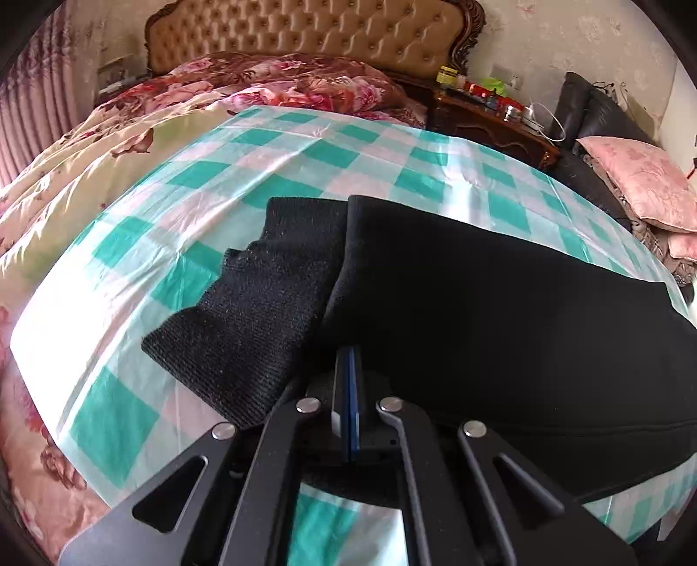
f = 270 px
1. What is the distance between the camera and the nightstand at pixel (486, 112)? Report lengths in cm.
Close to 76.4 cm.
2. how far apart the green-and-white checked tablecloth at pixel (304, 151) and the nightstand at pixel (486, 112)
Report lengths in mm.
They're about 902 mm apart.
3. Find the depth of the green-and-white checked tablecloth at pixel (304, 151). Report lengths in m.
0.294 m or so.
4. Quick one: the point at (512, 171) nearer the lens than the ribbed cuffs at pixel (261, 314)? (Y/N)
N
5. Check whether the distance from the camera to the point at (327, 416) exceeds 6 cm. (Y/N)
Y
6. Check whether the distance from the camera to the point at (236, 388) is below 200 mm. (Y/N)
Y
